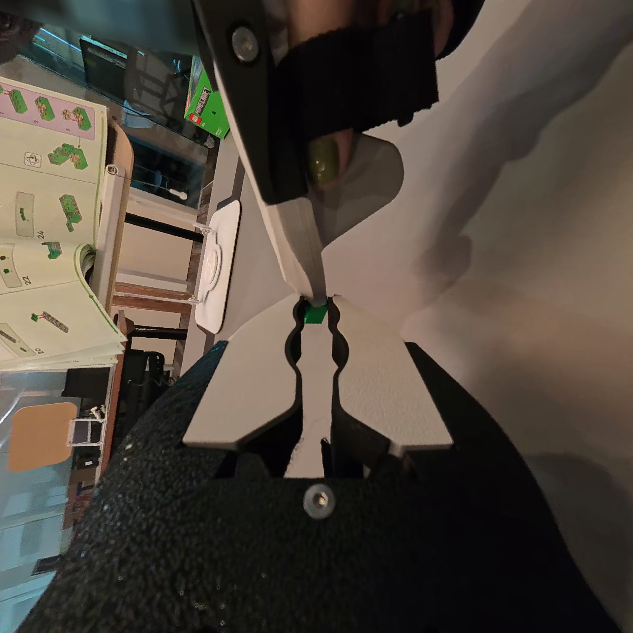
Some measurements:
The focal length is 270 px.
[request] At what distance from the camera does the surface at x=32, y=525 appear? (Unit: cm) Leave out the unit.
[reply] 313.3
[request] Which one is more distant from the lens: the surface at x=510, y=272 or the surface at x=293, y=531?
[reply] surface at x=510, y=272
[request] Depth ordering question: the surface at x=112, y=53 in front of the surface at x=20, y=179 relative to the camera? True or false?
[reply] False
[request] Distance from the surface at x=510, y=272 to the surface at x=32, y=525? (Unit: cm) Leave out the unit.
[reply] 520.3
